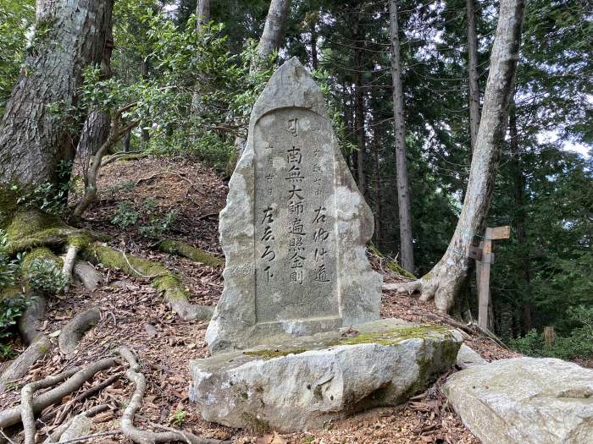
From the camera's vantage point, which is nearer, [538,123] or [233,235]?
[233,235]

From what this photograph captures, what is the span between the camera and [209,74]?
5.75 m

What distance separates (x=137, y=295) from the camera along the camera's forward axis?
4.94 metres

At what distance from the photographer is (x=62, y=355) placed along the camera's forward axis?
12.9 ft

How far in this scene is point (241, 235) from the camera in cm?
367

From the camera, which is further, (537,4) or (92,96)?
(537,4)

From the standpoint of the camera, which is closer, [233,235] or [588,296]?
[233,235]

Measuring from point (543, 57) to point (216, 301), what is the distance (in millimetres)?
12594

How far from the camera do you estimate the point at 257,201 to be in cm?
376

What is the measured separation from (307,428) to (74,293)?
3.45 m

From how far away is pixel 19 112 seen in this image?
5617 millimetres

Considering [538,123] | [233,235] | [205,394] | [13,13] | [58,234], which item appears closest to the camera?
[205,394]

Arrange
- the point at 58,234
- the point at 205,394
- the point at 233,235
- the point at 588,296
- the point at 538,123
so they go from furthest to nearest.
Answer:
the point at 538,123
the point at 588,296
the point at 58,234
the point at 233,235
the point at 205,394

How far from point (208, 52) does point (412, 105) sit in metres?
11.3

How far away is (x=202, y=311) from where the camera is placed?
472 centimetres

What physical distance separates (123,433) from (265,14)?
45.0ft

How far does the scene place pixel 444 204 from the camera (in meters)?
16.7

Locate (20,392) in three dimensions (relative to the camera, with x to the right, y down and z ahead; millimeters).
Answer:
(-2429, 1507, 3457)

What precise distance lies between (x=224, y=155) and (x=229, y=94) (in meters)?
4.41

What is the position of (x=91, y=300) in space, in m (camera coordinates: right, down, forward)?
(-2.48, 0.95, 4.75)

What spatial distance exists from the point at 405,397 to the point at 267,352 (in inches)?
46.8

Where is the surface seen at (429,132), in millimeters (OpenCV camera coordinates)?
(5262, -3564, 15578)

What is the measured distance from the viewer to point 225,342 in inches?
139
